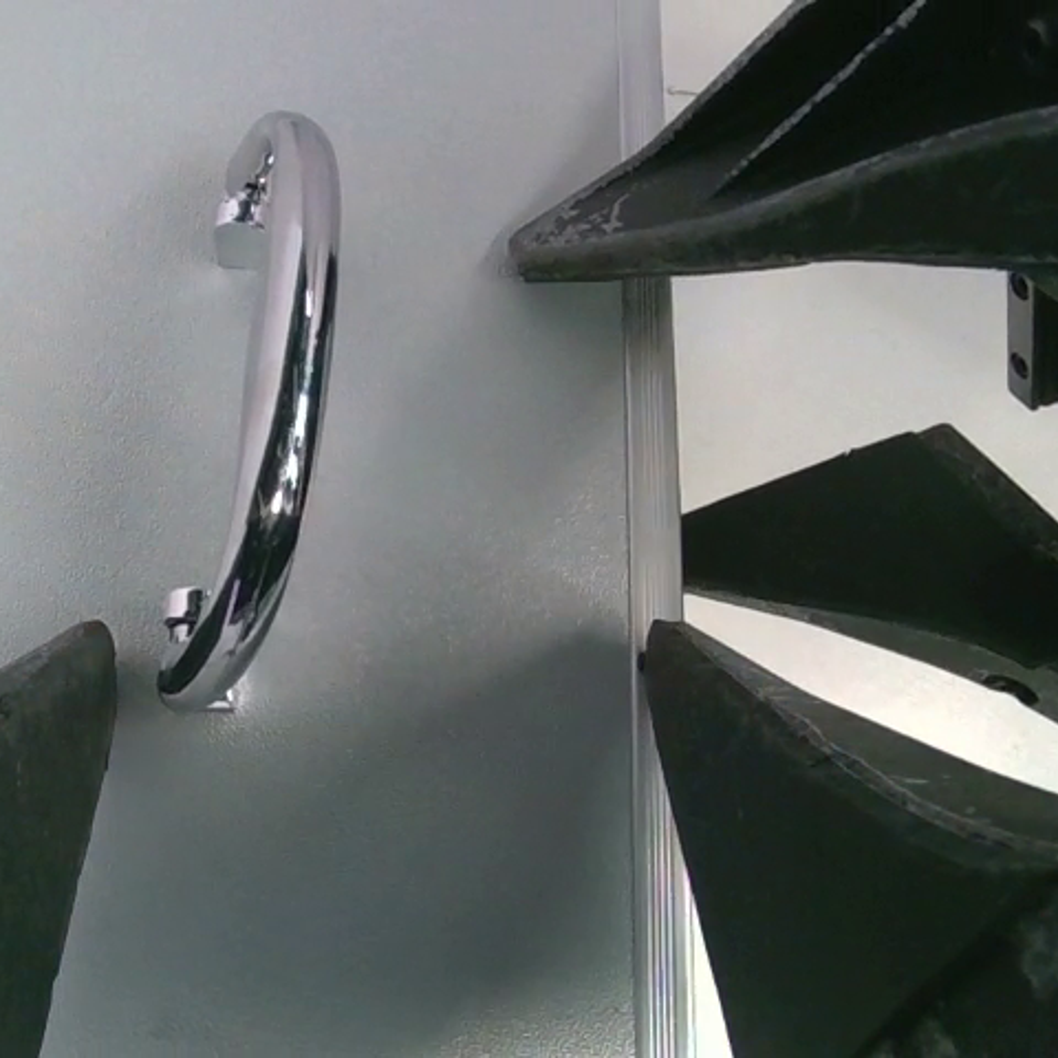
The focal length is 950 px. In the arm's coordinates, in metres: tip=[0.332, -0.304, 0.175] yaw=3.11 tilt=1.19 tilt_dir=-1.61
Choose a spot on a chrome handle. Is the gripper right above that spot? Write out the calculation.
Chrome handle: pixel (276, 419)
Where the gripper would land: (381, 654)
Offset right in the image ~ -0.014 m
Offset up in the image ~ 0.025 m
Image right, in the arm's axes = (cos(yaw), sin(yaw)) = (cos(3.11), sin(3.11)) = (-1.000, 0.032)
Image up, in the arm's axes = (-sin(yaw), cos(yaw)) = (-0.032, -1.000)
Move = offset right * image right + offset up * image up = -0.014 * (-1.000, 0.032) + 0.025 * (-0.032, -1.000) = (0.013, -0.025) m
Target = tip + move = (0.332, -0.304) + (0.013, -0.025) = (0.345, -0.329) m
Distance to move = sqrt(0.013**2 + (-0.025)**2) = 0.028 m
Lined up (within 0.02 m)? 0.028 >= 0.02, so no
